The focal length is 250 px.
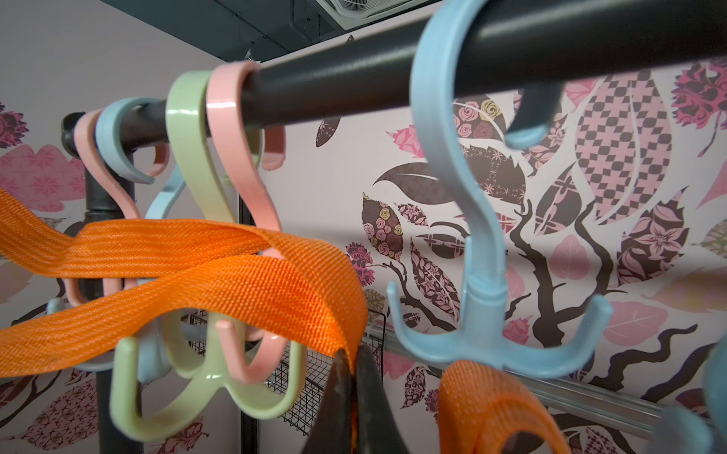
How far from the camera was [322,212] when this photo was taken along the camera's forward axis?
21.88 inches

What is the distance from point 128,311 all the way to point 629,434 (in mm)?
560

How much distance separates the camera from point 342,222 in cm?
53.2

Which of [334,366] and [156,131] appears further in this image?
[156,131]

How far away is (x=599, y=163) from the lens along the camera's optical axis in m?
0.324

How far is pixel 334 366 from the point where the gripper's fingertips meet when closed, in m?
0.014

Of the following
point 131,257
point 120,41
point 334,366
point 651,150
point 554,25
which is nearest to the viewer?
point 554,25

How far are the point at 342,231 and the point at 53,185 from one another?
450 millimetres

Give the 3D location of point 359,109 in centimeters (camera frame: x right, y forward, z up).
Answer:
(0.2, 7.9, 3.2)

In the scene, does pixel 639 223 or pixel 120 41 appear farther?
pixel 120 41

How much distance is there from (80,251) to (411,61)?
0.158 meters

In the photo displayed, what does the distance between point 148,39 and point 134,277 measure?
1.745 feet

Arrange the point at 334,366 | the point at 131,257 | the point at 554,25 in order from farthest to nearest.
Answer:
the point at 131,257
the point at 334,366
the point at 554,25

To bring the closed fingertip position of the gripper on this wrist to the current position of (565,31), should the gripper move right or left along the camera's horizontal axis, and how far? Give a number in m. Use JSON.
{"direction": "right", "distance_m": 0.042}

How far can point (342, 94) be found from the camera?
77mm

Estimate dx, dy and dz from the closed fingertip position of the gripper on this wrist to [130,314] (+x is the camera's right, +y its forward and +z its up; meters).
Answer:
(-0.090, 0.006, 0.015)

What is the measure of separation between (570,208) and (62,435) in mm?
816

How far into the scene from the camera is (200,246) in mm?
106

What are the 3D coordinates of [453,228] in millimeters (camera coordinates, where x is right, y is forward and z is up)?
(166, 422, -16)

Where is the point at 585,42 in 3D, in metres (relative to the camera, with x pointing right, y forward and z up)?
(0.047, 0.051, 0.033)

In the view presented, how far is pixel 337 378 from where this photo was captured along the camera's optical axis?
0.078m

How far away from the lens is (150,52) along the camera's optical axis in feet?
1.498

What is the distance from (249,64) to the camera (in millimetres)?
93

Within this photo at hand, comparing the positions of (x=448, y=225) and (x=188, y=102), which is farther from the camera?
(x=448, y=225)

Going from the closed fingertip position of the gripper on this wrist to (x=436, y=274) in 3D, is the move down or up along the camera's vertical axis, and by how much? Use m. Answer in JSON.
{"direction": "down", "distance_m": 0.041}

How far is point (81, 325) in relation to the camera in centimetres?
10.0

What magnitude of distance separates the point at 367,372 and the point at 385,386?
0.515 m
